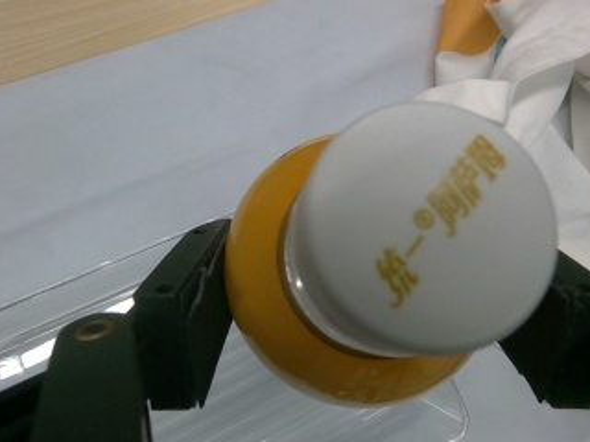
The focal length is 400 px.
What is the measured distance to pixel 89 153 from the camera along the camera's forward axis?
288 mm

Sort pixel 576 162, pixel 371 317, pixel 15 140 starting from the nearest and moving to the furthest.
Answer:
pixel 371 317, pixel 576 162, pixel 15 140

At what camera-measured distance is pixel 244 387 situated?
27.1 centimetres

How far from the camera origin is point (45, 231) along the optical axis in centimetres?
27.7

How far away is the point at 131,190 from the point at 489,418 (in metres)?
0.304

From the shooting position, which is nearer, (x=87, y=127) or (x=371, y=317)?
(x=371, y=317)

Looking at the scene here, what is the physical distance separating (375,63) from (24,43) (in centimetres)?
26.0

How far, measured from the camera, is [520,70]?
0.225 m

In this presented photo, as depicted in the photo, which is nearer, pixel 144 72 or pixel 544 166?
pixel 544 166

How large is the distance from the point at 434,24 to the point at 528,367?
33.2 cm

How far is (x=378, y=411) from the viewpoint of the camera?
27.6cm

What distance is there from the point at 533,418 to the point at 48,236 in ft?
1.206

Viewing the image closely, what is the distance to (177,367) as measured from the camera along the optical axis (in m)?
0.072

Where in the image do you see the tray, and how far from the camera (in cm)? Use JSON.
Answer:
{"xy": [37, 339], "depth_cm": 26.5}

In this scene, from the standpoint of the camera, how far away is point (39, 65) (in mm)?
295

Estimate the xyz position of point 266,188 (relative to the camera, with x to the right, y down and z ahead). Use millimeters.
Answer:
(-6, -7, 86)

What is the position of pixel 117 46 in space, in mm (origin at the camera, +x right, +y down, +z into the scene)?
(-132, -130, 304)

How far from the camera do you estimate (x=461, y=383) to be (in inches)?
11.18
